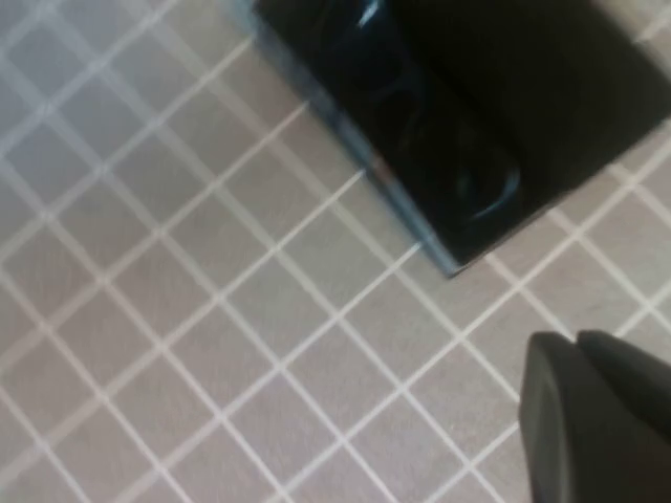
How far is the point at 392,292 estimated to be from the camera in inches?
12.41

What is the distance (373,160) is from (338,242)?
4.5cm

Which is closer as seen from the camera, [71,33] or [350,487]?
[350,487]

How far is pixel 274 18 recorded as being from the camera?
305 mm

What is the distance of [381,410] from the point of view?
30.7 centimetres

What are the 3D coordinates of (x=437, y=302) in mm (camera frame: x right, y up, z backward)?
(51, -18, -313)

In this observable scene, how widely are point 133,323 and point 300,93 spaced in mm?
146

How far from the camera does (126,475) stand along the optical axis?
312mm

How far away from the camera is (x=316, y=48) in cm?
30.0

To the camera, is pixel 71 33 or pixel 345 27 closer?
pixel 345 27

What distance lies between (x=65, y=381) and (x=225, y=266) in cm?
9.8

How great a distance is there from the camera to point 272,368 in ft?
1.029

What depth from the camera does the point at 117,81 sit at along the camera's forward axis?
341 millimetres

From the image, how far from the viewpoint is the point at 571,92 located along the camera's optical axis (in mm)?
283

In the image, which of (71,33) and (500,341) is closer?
(500,341)

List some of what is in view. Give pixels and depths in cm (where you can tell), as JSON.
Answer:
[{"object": "case", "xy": [493, 115], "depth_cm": 28.5}, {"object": "glasses", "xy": [418, 115]}]

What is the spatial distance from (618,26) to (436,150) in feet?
0.318

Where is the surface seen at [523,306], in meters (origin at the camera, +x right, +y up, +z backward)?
(0.092, -0.020, -0.310)
